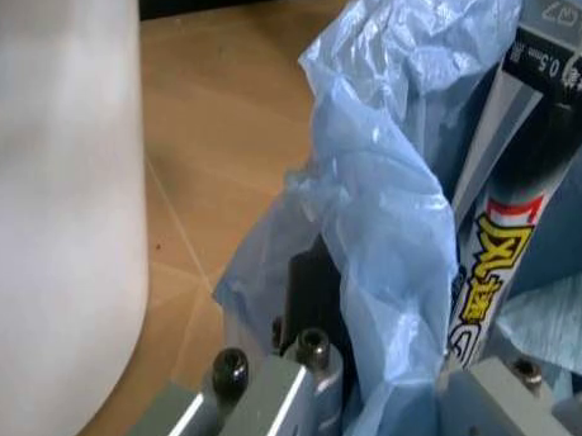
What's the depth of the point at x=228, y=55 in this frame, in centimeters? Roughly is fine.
77 centimeters
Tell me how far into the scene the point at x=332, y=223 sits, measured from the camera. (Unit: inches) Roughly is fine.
4 inches
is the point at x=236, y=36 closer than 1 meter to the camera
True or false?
true
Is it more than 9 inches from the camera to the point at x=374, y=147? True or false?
false
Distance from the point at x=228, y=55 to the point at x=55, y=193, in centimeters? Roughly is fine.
57 centimeters
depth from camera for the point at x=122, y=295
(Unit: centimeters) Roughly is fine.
37 centimeters
